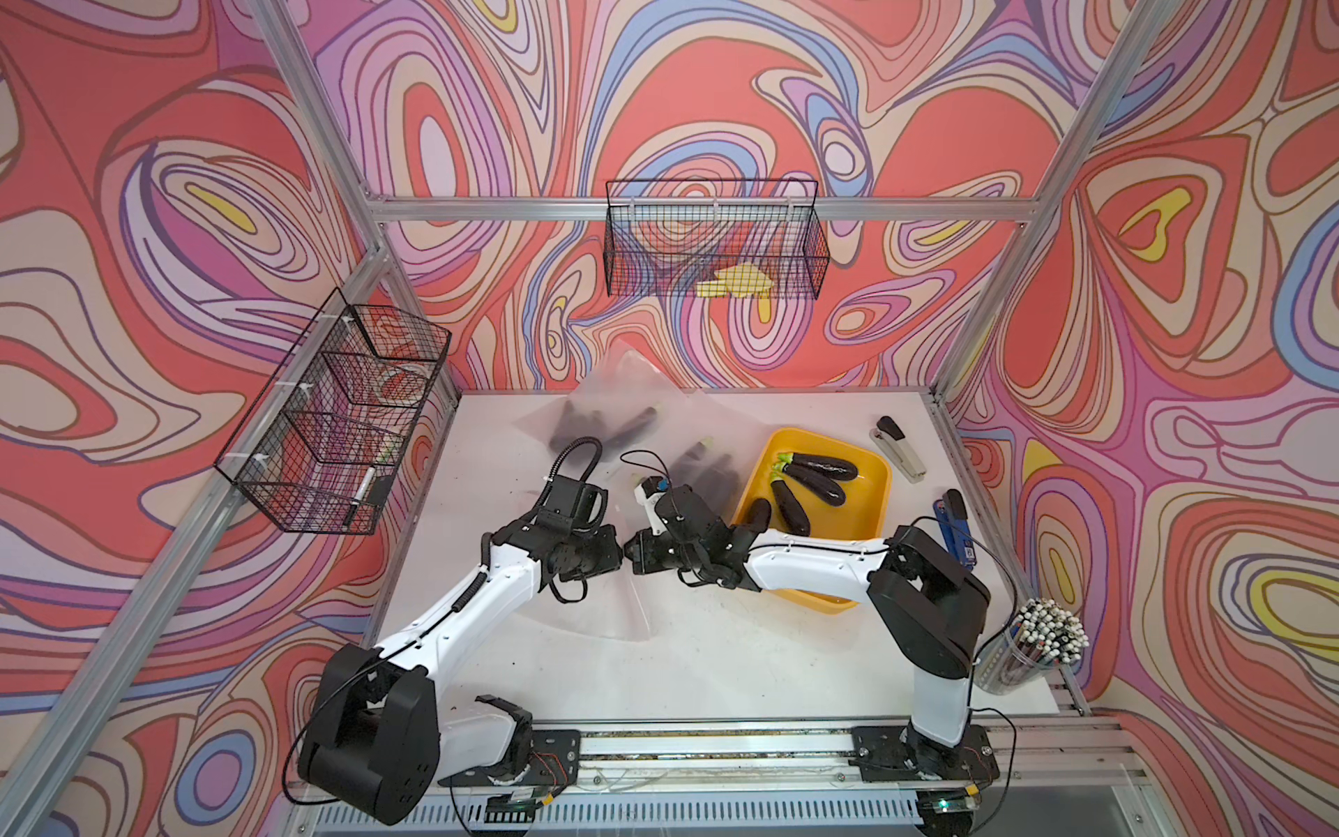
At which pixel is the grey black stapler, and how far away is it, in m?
(885, 435), 1.102 m
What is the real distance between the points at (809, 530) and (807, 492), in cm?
9.7
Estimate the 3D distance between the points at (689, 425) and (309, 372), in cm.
70.2
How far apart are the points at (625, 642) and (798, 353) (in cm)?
73.0
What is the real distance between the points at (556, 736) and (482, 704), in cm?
17.0
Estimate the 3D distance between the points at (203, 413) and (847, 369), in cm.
116.8
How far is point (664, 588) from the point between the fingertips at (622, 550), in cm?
12.1
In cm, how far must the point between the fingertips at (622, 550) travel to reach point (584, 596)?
15.1
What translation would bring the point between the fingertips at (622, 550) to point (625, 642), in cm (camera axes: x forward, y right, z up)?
-0.5, 0.5, -15.3
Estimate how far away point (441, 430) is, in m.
1.21
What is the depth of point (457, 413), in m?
1.21
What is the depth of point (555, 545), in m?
0.60
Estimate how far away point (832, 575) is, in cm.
54.3
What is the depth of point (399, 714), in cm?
40.0
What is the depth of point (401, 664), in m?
0.43
